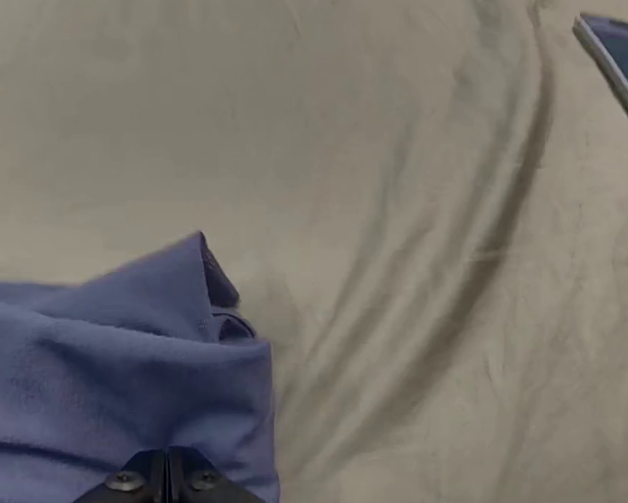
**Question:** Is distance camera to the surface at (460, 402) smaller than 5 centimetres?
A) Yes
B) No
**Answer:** B

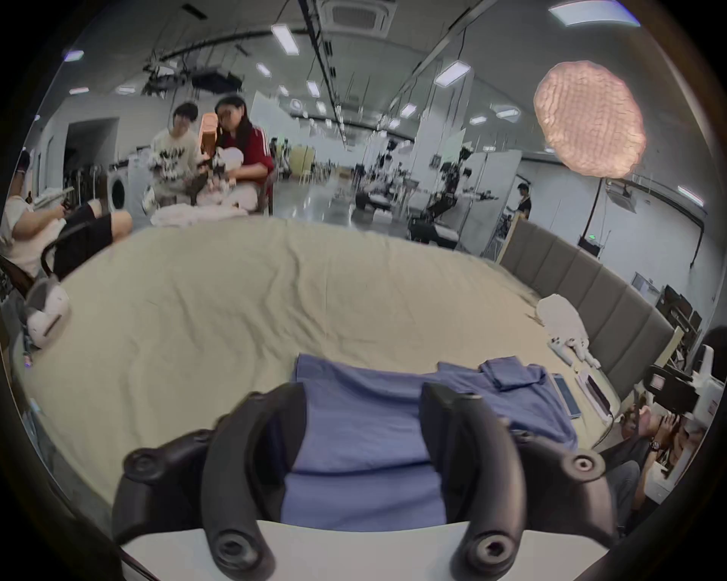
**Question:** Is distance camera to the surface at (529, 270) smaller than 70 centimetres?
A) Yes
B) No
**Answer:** B

